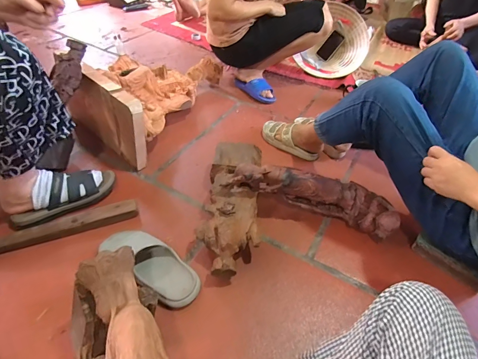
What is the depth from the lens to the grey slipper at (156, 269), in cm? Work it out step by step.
Edges: (115, 233), (194, 299)
Actual size across the view: about 23.3 cm
Apparent size = sqrt((194 - 115)^2 + (299 - 233)^2) = 103 px
Focal length: about 300 px
Distance from the camera = focal length * actual size / apparent size = 300 * 23.3 / 103 = 67.9 cm
